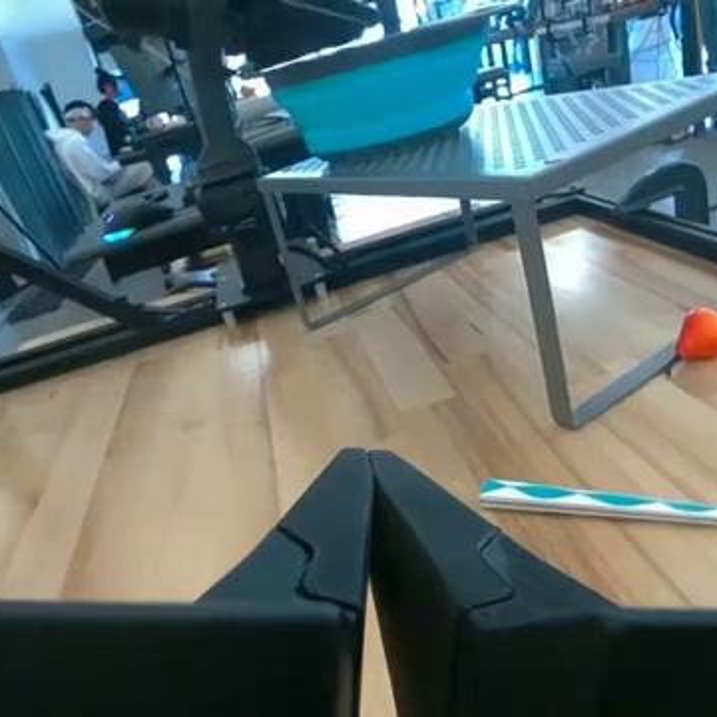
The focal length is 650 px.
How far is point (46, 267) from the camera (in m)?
0.704
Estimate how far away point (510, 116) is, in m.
0.500
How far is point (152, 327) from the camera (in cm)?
73.7
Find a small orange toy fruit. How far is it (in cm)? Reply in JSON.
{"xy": [704, 341], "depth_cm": 40.4}
